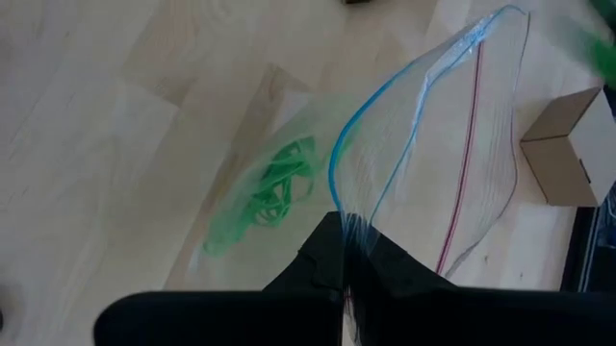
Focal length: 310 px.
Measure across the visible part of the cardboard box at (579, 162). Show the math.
Actual size ≈ 14.1 cm
Opposite edges: (555, 100), (596, 206)
Size in pixels = √((596 - 555)² + (206 - 100)²) = 114 px
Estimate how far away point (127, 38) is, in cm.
20.6
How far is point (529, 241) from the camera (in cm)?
39.1
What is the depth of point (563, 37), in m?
0.438
